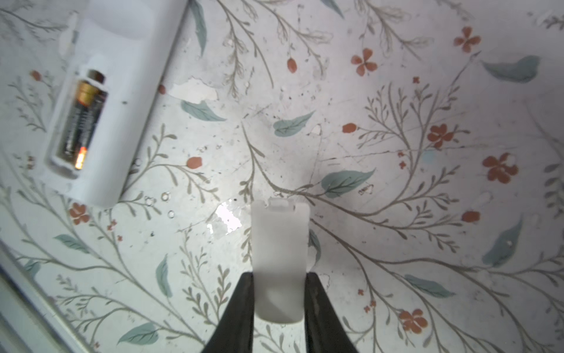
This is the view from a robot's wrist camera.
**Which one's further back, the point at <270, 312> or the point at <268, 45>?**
point at <268, 45>

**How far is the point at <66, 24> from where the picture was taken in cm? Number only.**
13.7

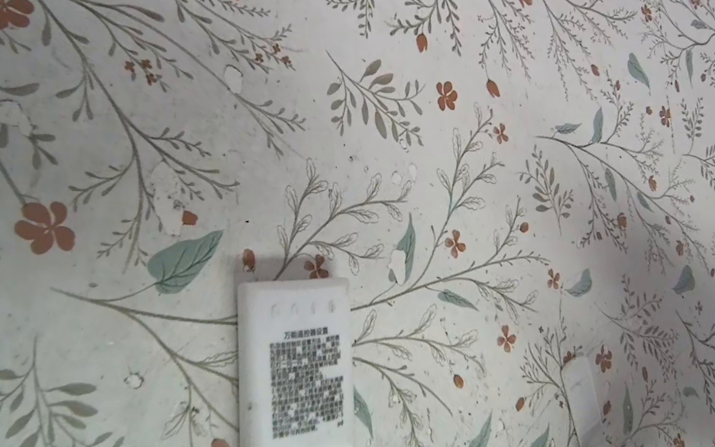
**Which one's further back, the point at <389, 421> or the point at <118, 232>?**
point at <389, 421>

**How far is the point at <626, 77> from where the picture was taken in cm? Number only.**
39.0

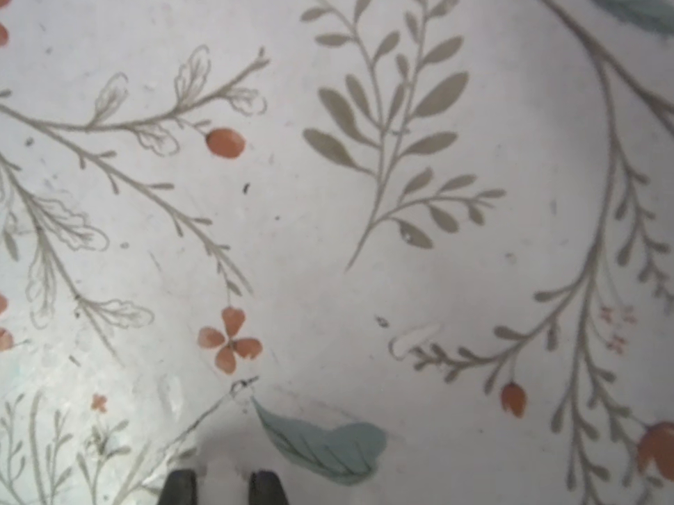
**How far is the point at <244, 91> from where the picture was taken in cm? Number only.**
9.1

